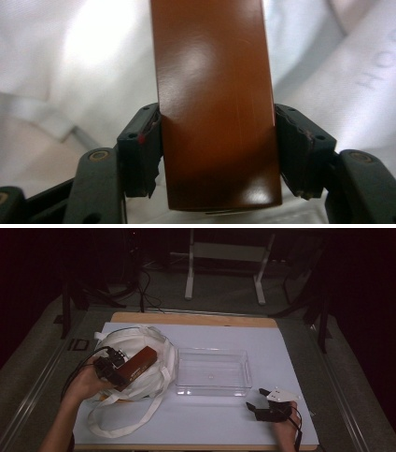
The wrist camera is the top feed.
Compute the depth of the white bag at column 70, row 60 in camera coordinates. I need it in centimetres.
15.5 cm

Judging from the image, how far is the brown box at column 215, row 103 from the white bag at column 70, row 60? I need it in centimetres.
12.9 cm

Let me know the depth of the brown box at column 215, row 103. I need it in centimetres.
9.1 cm

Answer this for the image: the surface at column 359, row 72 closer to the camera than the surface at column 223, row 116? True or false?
false

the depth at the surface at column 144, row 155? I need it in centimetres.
7.5 cm

